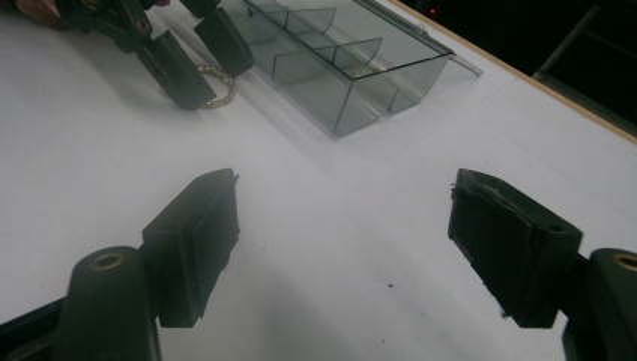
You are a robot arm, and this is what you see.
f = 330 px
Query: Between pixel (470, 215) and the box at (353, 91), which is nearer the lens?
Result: Pixel (470, 215), I think.
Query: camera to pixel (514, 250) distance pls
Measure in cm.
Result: 7.0 cm from the camera.
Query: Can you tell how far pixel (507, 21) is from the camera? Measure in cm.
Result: 142.1 cm from the camera.
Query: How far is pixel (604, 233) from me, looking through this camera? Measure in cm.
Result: Around 21.6 cm.
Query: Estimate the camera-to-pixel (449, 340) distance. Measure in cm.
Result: Depth: 13.7 cm.
